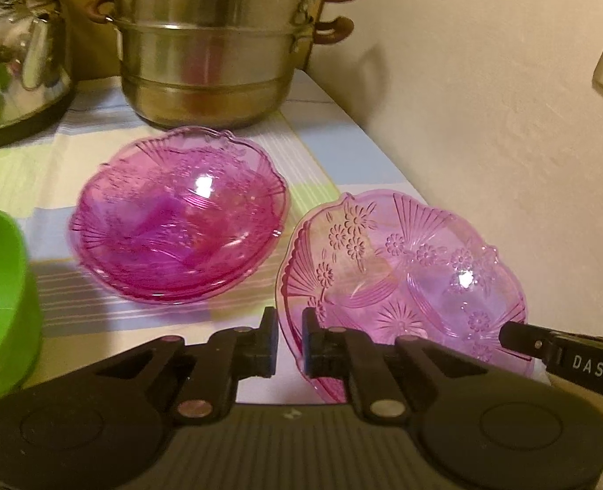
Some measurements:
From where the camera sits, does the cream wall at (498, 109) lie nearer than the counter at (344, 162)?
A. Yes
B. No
A
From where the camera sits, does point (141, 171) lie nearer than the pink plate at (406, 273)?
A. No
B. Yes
A
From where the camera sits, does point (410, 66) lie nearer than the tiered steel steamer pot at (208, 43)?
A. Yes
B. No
B
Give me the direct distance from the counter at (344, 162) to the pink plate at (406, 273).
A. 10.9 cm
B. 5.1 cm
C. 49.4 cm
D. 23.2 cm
D
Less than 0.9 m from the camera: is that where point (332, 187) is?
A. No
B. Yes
B
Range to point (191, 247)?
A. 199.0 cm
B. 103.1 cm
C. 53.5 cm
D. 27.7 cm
D
